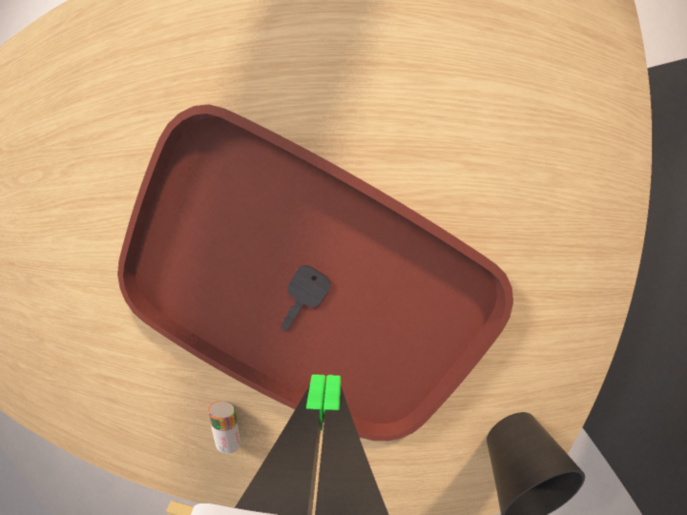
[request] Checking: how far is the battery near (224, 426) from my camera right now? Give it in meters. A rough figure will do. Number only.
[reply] 0.25
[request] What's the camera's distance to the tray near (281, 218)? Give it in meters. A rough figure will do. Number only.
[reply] 0.22
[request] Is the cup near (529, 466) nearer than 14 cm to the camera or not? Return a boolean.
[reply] False
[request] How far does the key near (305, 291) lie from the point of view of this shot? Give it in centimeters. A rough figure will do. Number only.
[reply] 23
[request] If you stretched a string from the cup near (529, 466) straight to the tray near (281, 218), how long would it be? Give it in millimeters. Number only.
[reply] 278
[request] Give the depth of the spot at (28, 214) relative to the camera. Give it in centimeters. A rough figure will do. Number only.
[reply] 23
